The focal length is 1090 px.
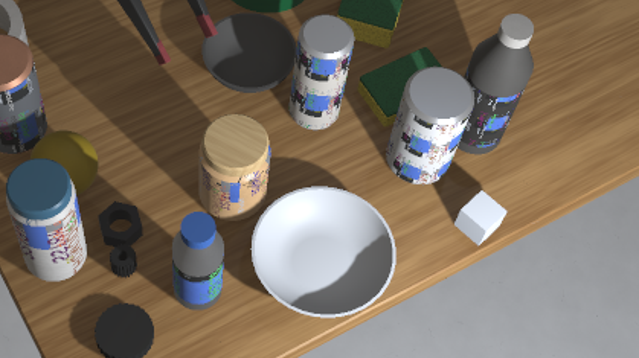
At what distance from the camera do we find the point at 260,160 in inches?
39.45

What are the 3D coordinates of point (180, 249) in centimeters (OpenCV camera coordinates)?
(-12.1, 6.1, 94.7)

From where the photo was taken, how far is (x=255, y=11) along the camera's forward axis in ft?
3.978

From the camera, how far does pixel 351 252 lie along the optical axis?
1.074 metres

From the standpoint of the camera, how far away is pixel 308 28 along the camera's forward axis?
1.041 m

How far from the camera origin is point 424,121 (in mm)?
1022

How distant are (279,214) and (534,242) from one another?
94.8 centimetres

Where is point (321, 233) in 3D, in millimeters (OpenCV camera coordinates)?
(1, 54, 1081)

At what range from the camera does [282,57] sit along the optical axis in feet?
3.842

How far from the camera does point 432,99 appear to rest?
1.029 metres

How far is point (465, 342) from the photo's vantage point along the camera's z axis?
1817 mm

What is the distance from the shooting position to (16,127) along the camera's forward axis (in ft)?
3.441

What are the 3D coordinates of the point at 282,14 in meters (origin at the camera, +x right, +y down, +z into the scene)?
(-0.041, -0.183, 1.214)
